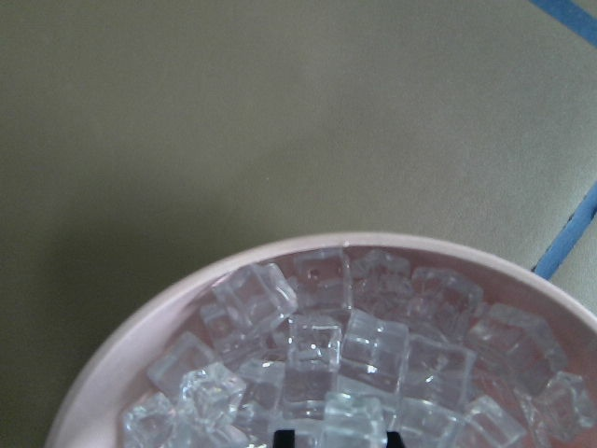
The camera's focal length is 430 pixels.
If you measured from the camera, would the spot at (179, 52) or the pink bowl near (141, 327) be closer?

The pink bowl near (141, 327) is the nearer one.

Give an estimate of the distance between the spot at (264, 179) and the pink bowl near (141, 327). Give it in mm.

Approximately 108 mm.

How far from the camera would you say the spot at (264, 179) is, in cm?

21.7 cm.

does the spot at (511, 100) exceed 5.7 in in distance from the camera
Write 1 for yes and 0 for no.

1

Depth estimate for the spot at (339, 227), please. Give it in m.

That's 0.220 m.

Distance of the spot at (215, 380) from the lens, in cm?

16.9 cm from the camera.

